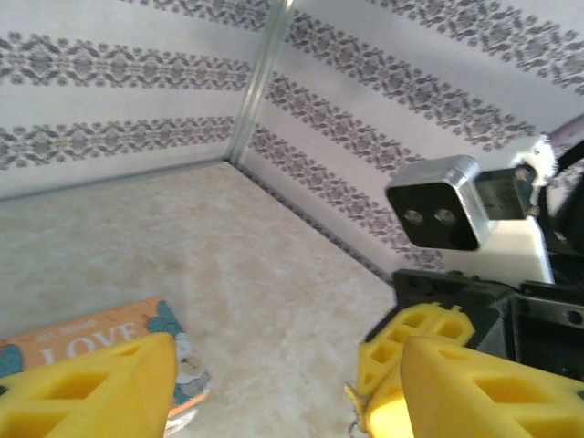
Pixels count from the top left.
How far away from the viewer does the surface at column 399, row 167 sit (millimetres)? The depth is 733 mm.
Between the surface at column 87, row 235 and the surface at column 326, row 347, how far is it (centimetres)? About 40.5 cm apart.
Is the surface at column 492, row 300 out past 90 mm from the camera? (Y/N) Y
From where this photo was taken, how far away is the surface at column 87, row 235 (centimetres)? 54.8 cm.
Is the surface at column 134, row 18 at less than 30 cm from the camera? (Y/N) N
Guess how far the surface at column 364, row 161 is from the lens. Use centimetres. It's 77.1 cm away.
